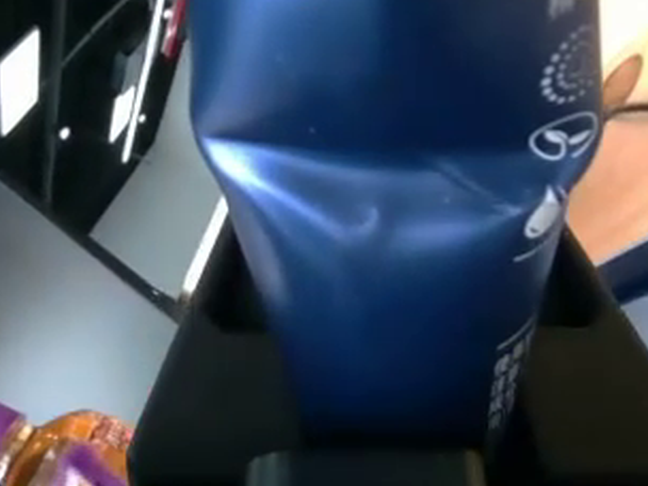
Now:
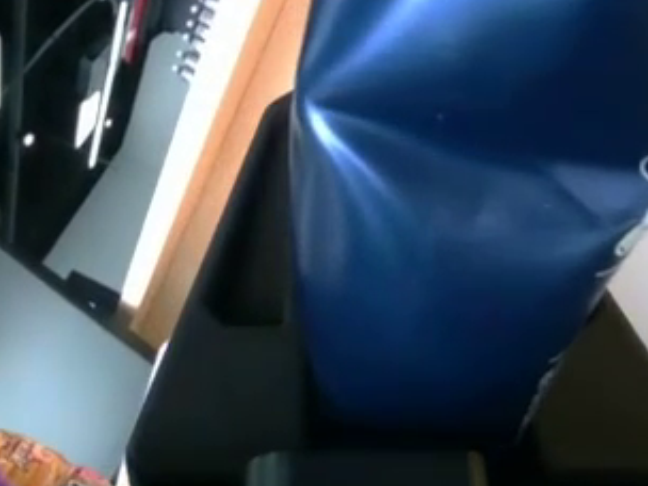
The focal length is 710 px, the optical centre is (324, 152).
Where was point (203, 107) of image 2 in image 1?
hidden
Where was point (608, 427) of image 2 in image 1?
on the gripper
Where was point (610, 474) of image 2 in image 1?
on the gripper
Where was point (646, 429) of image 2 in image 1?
on the gripper
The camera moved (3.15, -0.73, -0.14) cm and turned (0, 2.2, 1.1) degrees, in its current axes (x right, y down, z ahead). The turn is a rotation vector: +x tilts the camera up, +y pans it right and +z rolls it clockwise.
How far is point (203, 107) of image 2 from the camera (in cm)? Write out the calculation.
Match in image 1: hidden, so can't triangulate
Estimated depth ≈ 41.5 cm
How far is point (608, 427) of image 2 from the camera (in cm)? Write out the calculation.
Match in image 1: it moves with the camera, so can't triangulate
Estimated depth ≈ 7.0 cm
